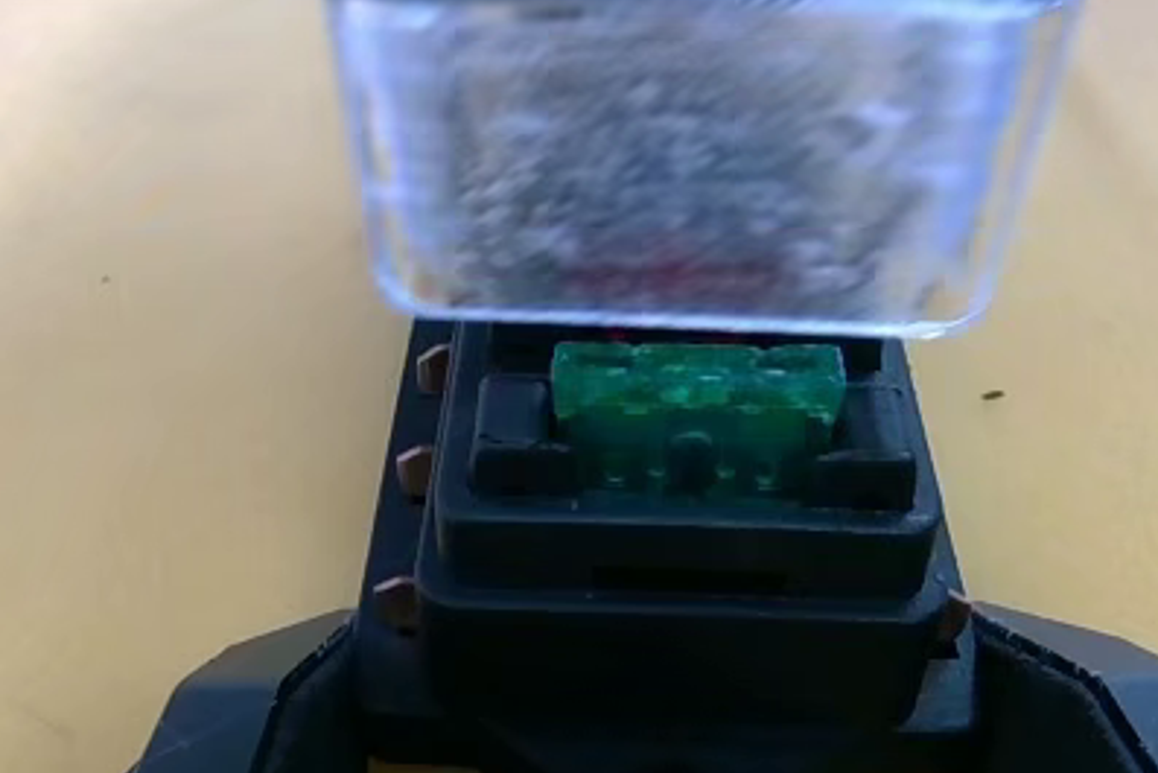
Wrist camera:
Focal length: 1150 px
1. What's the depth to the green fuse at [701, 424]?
0.084 meters.
